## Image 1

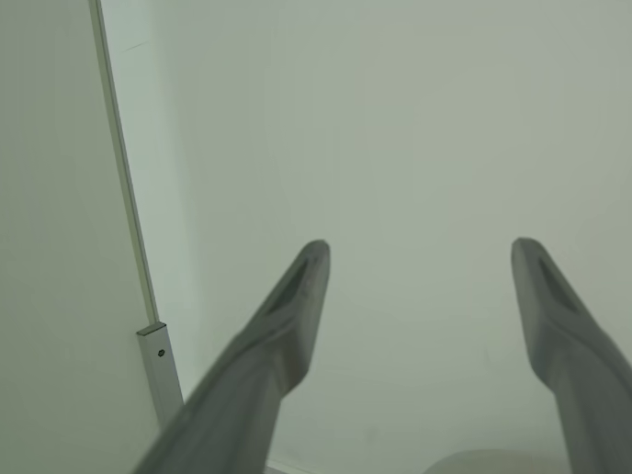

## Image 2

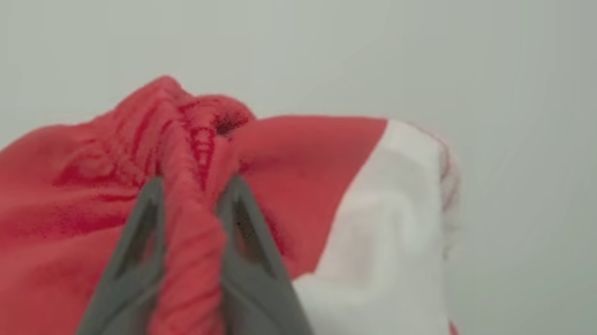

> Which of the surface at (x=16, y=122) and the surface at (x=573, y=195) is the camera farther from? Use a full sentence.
As for the surface at (x=16, y=122) and the surface at (x=573, y=195), the farther away is the surface at (x=573, y=195).
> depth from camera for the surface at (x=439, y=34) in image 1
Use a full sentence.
The estimated depth of the surface at (x=439, y=34) in image 1 from the camera is 527 millimetres.
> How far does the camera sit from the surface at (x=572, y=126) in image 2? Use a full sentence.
The surface at (x=572, y=126) in image 2 lies at roughly 490 millimetres from the camera.
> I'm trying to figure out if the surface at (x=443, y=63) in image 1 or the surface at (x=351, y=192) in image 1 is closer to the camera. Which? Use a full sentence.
Between the surface at (x=443, y=63) in image 1 and the surface at (x=351, y=192) in image 1, the one more in the foreground is the surface at (x=443, y=63) in image 1.
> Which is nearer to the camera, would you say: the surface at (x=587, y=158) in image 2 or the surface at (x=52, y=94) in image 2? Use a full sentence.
Between the surface at (x=587, y=158) in image 2 and the surface at (x=52, y=94) in image 2, the lens is nearest to the surface at (x=52, y=94) in image 2.
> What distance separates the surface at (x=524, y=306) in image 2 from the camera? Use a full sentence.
The estimated depth of the surface at (x=524, y=306) in image 2 from the camera is 533 millimetres.
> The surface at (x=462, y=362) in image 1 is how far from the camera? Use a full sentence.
In camera coordinates, the surface at (x=462, y=362) in image 1 has a depth of 578 millimetres.
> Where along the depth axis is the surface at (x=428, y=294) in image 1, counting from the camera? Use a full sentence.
Measured from the camera, the surface at (x=428, y=294) in image 1 is 595 millimetres away.
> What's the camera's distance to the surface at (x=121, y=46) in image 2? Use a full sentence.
The surface at (x=121, y=46) in image 2 sits 344 millimetres from the camera.
